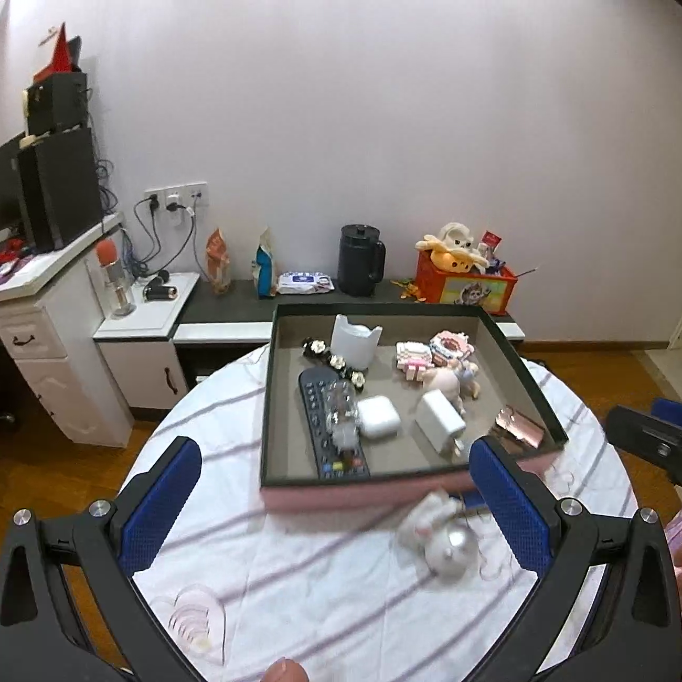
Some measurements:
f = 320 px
<question>Trimming the picture strip by strip from its top, does the doll survive longer than the black kettle?</question>
<answer>Yes.</answer>
<question>In the picture, is moving to the shiny pink case at <521, 428> from the centre a move away from or towards the left edge?</question>
<answer>Away from.</answer>
<question>If the photo were rotated 90 degrees clockwise, would the white charger appear below or above the black remote?</question>
<answer>Below.</answer>
<question>Would the left-right distance between the silver ball ornament and the black remote start shrinking if the silver ball ornament rolled toward the right of the picture?</question>
<answer>No.</answer>
<question>If the camera were focused on the white charger, would switching to the silver ball ornament mean focusing farther away?</question>
<answer>No.</answer>
<question>Where would you grab the low cabinet at <231, 304>, its left or right side, to pull it out toward the nearest side edge of the image?</question>
<answer>Left.</answer>
